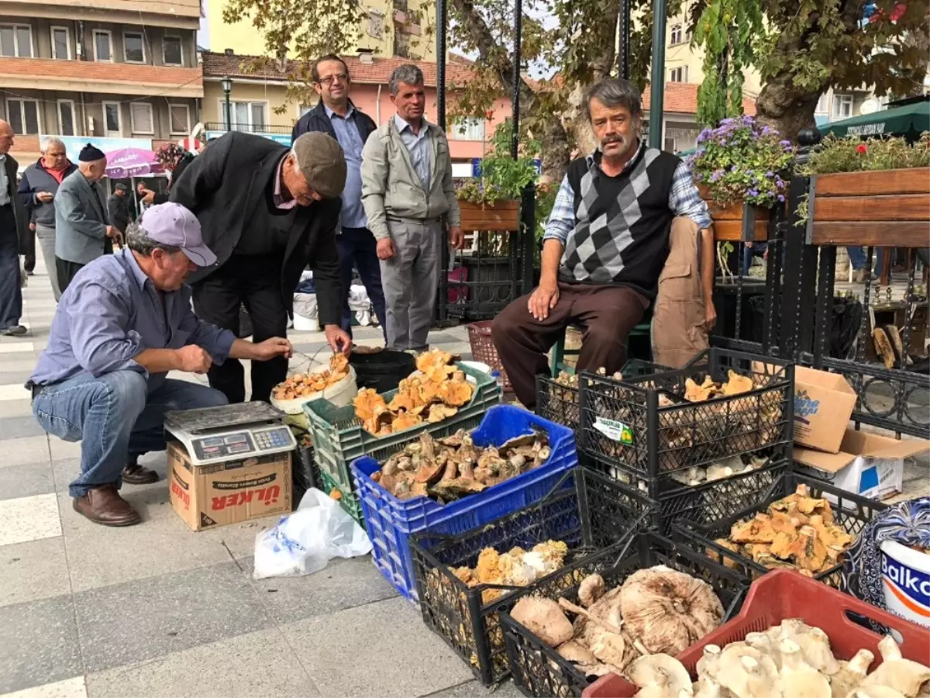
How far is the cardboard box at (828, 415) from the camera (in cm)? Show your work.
Endpoints: (824, 371), (824, 452)
Actual size ≈ 34.3 cm
Size in the image = 452 - 371 = 81 px
Focal length ≈ 760 px
Distance = focal length * actual size / size in the image = 760 * 34.3 / 81 = 321.8 cm
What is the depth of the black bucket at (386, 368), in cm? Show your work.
Endpoints: (349, 363), (416, 363)
Actual size ≈ 36.8 cm
Size in the image = 416 - 349 = 67 px
Distance = focal length * actual size / size in the image = 760 * 36.8 / 67 = 417.4 cm
